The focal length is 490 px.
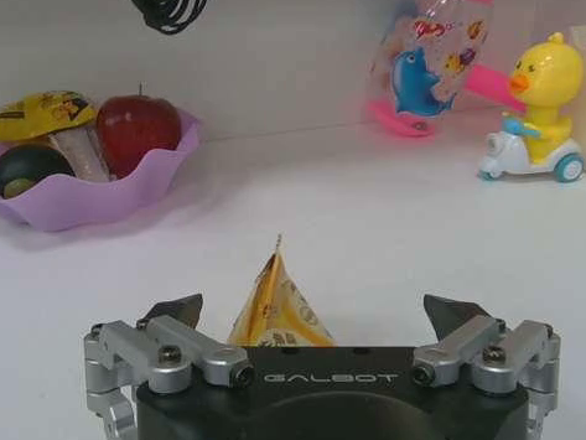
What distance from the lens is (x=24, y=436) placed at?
0.742 feet

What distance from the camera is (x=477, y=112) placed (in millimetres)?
617

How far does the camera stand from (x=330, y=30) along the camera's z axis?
537mm

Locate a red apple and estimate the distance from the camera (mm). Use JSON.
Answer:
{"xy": [136, 129], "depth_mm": 410}

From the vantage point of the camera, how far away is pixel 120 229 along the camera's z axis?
38.7cm

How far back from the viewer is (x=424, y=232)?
1.207 ft

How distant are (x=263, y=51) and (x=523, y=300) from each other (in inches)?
14.74

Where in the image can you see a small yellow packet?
(275, 309)

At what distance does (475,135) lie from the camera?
1.782ft

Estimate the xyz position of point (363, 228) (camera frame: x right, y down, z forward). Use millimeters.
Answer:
(54, 6, 376)

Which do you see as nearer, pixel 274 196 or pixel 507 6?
pixel 274 196

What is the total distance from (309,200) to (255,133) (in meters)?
0.181

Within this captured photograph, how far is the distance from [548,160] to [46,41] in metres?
0.490

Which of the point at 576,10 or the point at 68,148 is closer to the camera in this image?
the point at 68,148

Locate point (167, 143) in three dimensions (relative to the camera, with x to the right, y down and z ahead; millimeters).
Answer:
(-112, -69, 430)

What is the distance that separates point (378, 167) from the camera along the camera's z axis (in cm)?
47.8

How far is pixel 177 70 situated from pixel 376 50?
0.754ft

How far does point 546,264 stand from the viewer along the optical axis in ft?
1.064

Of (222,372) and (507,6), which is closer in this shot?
(222,372)
